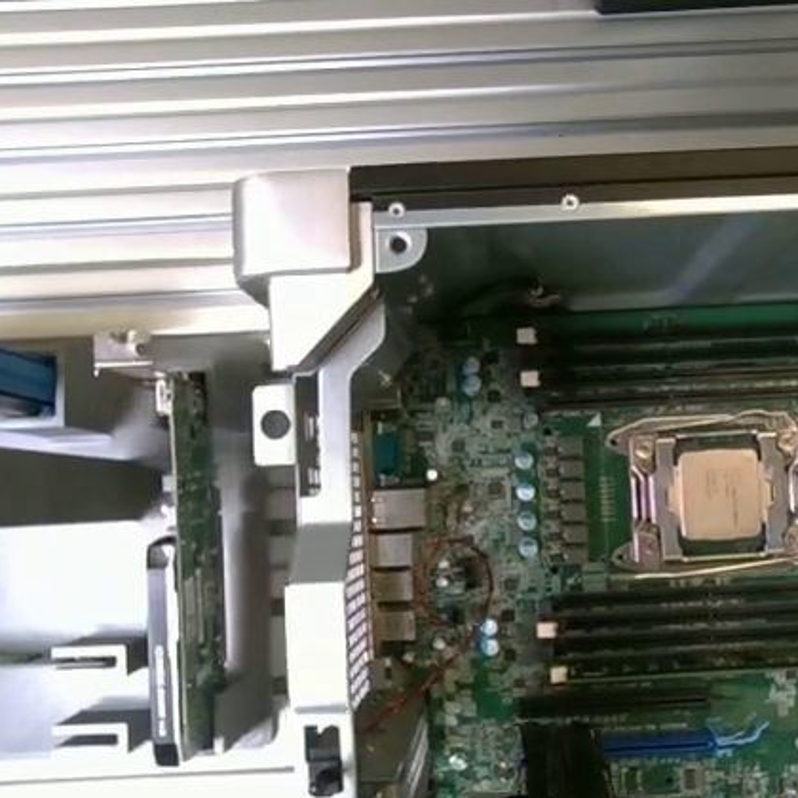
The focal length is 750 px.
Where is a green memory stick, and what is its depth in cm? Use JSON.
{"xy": [194, 513], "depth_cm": 31.3}
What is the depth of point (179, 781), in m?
0.370
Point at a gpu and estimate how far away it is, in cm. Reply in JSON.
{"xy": [168, 658], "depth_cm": 29.5}
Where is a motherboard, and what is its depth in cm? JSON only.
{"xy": [745, 626], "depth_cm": 35.3}
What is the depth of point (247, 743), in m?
0.367
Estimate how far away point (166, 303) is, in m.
0.383
